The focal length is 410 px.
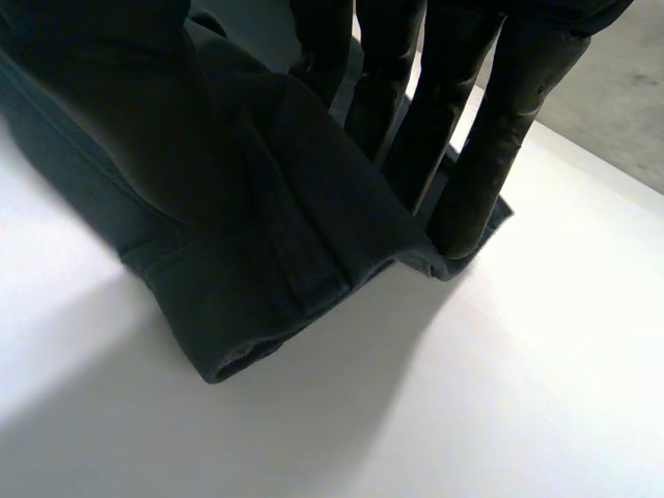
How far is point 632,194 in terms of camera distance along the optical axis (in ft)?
1.715

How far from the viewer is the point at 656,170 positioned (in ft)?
1.889

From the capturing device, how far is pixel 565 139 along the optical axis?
1.948 feet

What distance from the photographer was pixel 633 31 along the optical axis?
1.727 feet

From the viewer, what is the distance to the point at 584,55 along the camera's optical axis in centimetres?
55.9

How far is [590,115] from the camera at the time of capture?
1.917 ft

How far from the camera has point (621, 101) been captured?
0.561 meters

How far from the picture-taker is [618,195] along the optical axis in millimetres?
500

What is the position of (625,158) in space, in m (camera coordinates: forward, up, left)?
(0.586, 0.127, -0.430)

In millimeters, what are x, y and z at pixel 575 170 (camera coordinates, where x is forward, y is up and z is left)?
(506, 94, -308)

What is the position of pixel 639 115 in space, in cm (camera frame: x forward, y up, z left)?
(55.9, 17.9, -43.0)

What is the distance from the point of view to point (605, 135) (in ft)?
1.921
